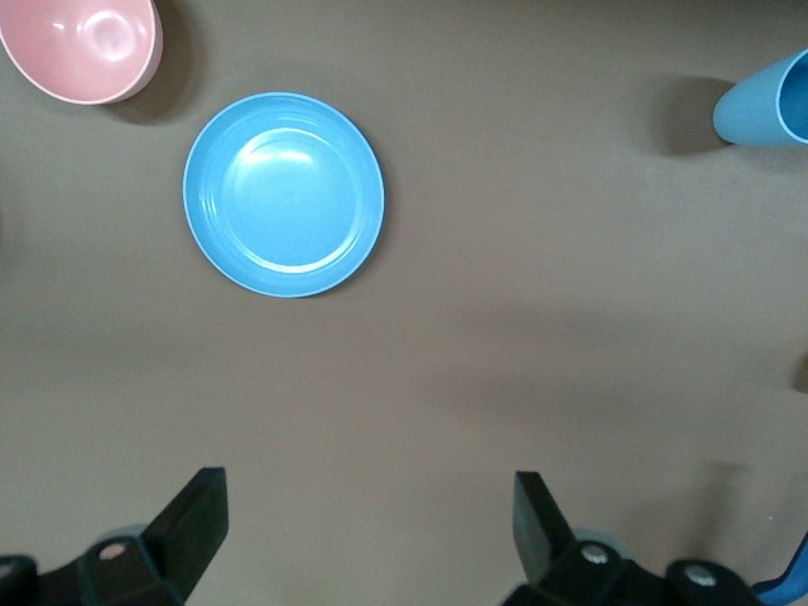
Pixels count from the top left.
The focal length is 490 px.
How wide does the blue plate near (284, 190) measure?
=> 198 mm
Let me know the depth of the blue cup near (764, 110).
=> 409 mm
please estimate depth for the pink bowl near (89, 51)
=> 462 mm
